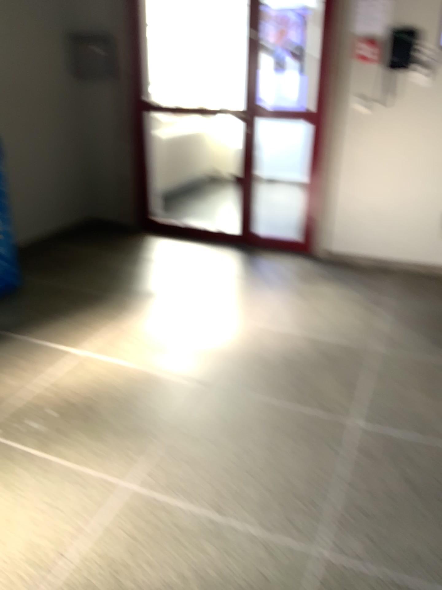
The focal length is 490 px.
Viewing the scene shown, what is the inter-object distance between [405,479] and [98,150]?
3789 millimetres

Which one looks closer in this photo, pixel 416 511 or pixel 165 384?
pixel 416 511

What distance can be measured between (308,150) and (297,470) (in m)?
2.60

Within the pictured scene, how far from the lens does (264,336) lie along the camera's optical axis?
2.80 metres

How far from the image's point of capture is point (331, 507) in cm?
169

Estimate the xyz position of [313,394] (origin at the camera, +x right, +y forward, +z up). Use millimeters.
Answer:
(423, 2297, -468)

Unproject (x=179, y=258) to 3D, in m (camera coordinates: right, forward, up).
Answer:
(-0.34, 3.98, 0.28)

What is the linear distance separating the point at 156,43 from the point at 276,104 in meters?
1.59

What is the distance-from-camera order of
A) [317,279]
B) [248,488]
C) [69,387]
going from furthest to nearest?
[317,279]
[69,387]
[248,488]

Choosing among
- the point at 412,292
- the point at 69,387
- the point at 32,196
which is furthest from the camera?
the point at 32,196

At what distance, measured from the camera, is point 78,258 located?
391 cm

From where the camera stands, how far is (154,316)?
302 centimetres

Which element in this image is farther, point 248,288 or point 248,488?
point 248,288

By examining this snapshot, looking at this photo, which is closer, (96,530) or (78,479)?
(96,530)

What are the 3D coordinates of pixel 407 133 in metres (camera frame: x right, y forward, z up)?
(1.28, 3.42, 1.10)

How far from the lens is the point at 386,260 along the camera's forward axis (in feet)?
12.4

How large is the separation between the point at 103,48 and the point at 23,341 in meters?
2.66

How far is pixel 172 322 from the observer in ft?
9.64

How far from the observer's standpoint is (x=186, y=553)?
152 centimetres

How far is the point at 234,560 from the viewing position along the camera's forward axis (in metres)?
1.50

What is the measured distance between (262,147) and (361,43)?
3.28 ft

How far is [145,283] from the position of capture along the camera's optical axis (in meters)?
3.48

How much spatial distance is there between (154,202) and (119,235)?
51cm
